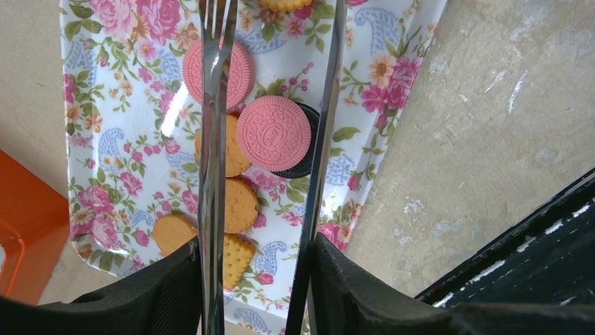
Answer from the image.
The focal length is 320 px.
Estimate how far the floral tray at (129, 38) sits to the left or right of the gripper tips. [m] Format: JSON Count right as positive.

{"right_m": -0.090}

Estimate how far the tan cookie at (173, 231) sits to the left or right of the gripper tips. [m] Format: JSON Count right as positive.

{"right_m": -0.075}

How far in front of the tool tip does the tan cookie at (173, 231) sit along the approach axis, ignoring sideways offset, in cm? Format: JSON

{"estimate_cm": 6.0}

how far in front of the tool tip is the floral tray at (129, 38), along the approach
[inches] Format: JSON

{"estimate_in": 5.0}

